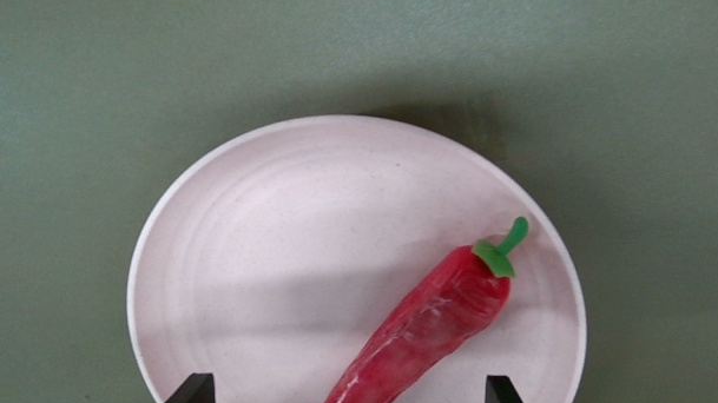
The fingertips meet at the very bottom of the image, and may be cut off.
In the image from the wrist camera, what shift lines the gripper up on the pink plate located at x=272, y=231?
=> 38 mm left, then 50 mm up
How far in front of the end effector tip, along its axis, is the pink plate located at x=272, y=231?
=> 45 mm
